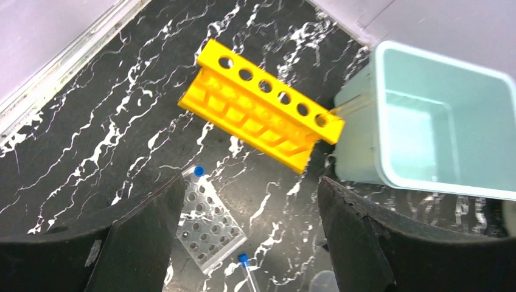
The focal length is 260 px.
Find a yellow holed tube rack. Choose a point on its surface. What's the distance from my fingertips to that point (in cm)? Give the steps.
Where the fingertips would meet: pixel (249, 180), depth ≈ 14.9 cm
Yellow holed tube rack: pixel (261, 112), depth ≈ 42.8 cm
Ahead = object depth − fingertip depth = 42.8 − 14.9 = 27.9 cm
Right of the fingertips ≈ 1.6 cm
Down from the fingertips ≈ -7.6 cm
Total distance = √(ahead² + right² + down²) = √(27.9² + 1.6² + (-7.6)²) = 29.0 cm
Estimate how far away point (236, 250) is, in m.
0.40
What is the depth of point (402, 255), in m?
0.07
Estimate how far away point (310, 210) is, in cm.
44.9
